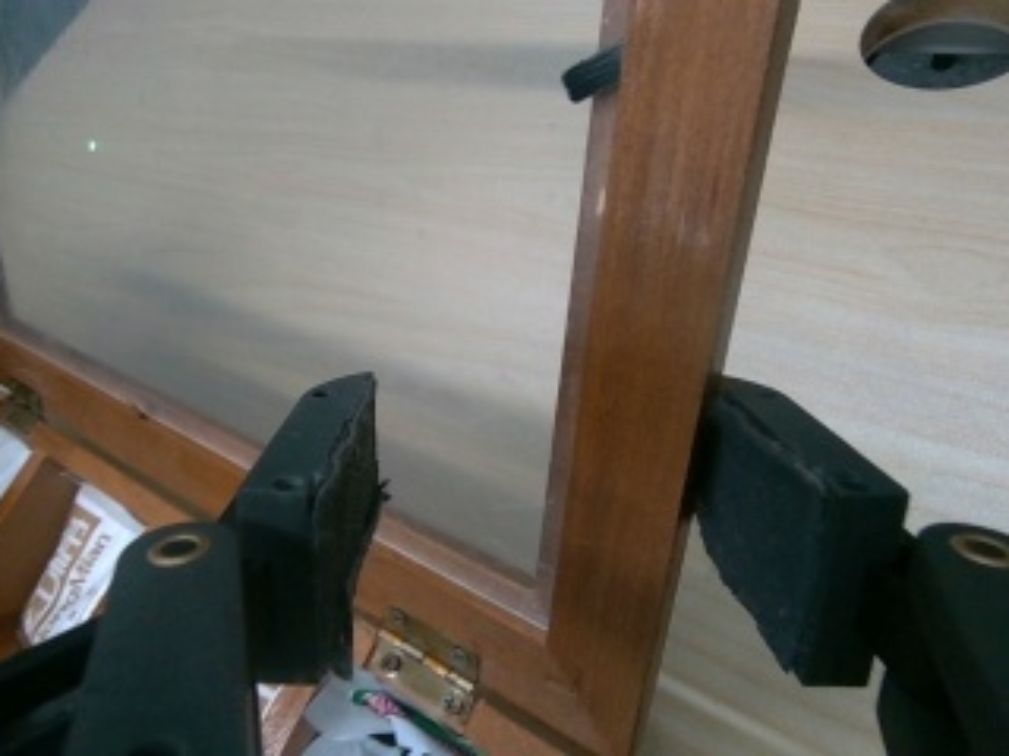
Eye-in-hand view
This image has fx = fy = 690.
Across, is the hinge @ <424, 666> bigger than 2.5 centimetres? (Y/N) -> N.
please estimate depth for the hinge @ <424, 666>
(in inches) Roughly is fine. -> 5 inches.
